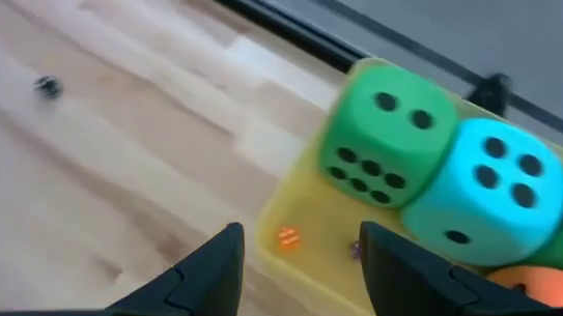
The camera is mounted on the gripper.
Which half of the frame is the better place to drop a tool that must not touch the small blue die at pixel (482, 217), left or right? Left.
If the gripper's lateral error is its position minus the small blue die at pixel (482, 217)'s, with leftward positive in the camera view, is that error negative or positive? Positive.
